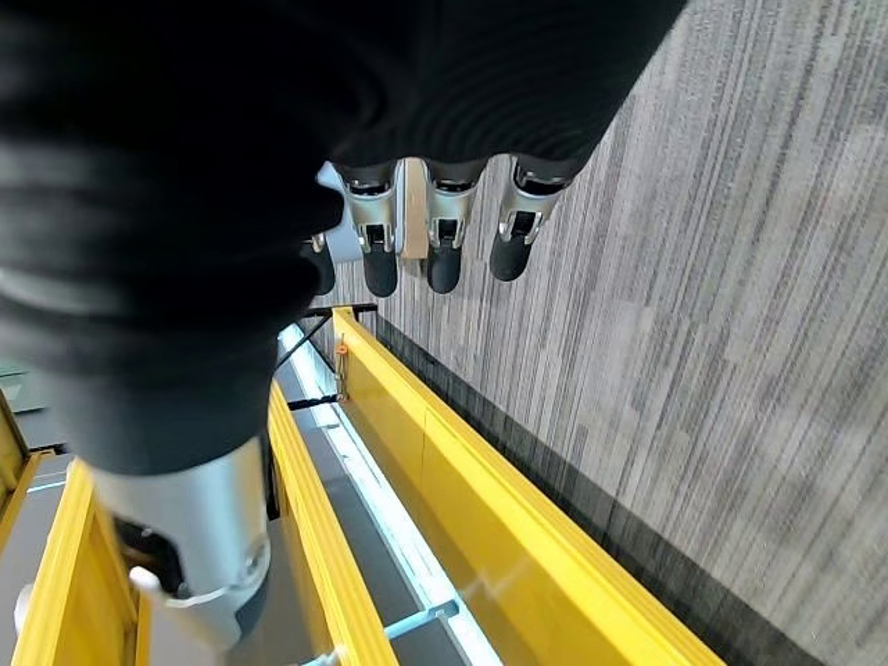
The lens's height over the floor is 61cm.
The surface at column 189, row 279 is 61cm above the floor.
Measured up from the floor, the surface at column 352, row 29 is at 59cm.
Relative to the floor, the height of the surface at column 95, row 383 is 62cm.
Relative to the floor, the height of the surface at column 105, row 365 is 62cm.
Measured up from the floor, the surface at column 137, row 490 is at 62cm.
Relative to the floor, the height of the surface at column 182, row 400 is 61cm.
